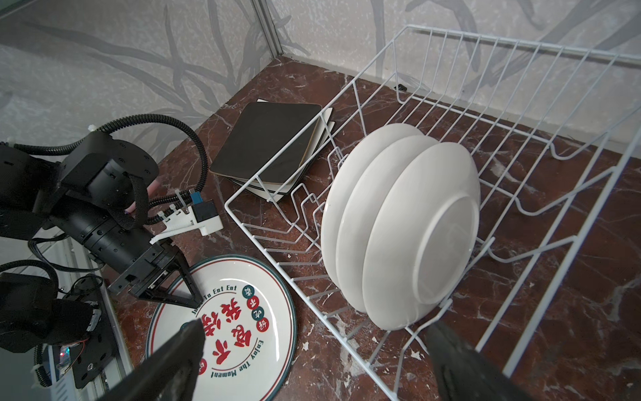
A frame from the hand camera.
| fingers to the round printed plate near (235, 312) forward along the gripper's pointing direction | 18.1 centimetres |
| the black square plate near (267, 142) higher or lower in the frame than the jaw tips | higher |
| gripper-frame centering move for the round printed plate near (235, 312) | 11.6 centimetres to the left, then 21.4 centimetres down |
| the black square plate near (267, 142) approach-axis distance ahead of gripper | 42.2 centimetres |
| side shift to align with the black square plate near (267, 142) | 8.9 centimetres to the left |
